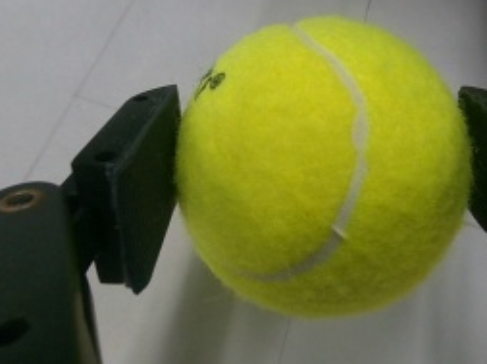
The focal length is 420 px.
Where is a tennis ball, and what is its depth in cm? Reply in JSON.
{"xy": [326, 170], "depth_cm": 7.8}
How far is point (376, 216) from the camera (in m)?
0.079
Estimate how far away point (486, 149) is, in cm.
9.8
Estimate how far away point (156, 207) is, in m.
0.092
